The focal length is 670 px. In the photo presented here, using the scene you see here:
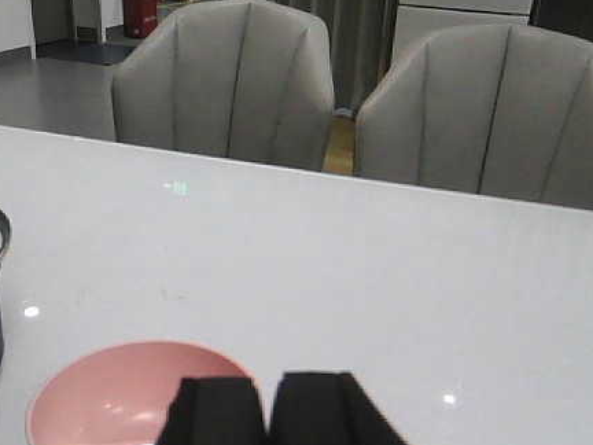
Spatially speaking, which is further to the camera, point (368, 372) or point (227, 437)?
point (368, 372)

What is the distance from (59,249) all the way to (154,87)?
30.49 inches

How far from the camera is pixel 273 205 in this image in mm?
836

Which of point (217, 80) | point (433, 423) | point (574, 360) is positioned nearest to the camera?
point (433, 423)

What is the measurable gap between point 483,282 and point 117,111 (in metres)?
0.941

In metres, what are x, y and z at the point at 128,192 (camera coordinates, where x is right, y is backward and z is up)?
(-0.212, -0.842, 0.037)

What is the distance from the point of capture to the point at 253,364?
0.531 m

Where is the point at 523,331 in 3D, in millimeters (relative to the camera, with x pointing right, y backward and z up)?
(198, -608, -96)

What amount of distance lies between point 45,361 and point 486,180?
98.8 centimetres

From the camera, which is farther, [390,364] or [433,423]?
[390,364]

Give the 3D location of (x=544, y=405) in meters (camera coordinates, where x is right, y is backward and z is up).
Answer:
(0.183, -0.514, -0.136)

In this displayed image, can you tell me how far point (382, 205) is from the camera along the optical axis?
0.859 meters

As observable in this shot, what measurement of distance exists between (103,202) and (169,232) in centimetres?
11.9

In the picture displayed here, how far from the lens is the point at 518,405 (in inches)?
20.13

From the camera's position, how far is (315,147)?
1303mm

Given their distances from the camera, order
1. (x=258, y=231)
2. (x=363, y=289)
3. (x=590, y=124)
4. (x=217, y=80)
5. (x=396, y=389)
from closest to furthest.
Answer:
(x=396, y=389)
(x=363, y=289)
(x=258, y=231)
(x=590, y=124)
(x=217, y=80)

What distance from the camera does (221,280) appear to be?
2.137ft

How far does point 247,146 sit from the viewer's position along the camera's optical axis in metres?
1.438

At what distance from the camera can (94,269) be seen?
0.652m

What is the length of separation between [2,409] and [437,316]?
0.373 metres

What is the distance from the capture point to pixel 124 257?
68.1 cm

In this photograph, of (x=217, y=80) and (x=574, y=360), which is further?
(x=217, y=80)

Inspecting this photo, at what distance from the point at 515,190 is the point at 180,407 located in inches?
49.41
